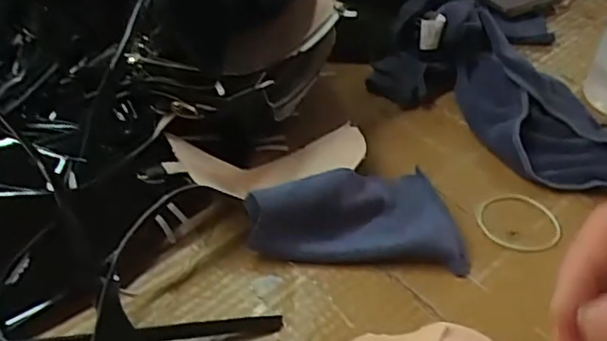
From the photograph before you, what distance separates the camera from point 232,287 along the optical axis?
409mm

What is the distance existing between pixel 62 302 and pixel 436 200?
263 millimetres

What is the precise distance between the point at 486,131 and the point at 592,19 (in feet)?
0.841

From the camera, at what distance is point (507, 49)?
54.1 cm

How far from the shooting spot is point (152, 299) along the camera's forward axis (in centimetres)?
40.3

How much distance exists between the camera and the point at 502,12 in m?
0.647

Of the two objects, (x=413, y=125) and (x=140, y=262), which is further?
(x=413, y=125)

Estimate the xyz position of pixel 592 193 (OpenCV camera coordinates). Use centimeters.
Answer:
(21.5, 1.7, 46.4)

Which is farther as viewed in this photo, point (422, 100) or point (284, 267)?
point (422, 100)

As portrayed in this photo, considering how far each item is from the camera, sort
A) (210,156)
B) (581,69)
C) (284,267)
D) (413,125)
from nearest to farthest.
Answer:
(284,267) → (210,156) → (413,125) → (581,69)

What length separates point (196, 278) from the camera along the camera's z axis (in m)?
0.417

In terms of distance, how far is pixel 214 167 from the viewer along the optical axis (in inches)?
18.25

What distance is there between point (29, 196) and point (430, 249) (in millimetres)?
265

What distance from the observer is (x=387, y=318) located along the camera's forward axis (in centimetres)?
38.9

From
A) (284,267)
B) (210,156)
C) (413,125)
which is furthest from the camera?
(413,125)

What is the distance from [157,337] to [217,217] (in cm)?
10.8

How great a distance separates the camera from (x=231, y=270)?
0.420 m

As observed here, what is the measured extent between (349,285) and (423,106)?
0.207 m

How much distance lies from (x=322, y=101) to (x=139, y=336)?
26.7 cm

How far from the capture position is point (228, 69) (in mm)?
494

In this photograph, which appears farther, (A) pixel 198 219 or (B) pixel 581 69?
(B) pixel 581 69

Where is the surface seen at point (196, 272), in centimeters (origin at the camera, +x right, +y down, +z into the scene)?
(-7.2, 6.9, 42.1)

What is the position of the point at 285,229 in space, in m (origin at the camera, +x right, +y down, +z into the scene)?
(-0.012, 0.040, 0.417)
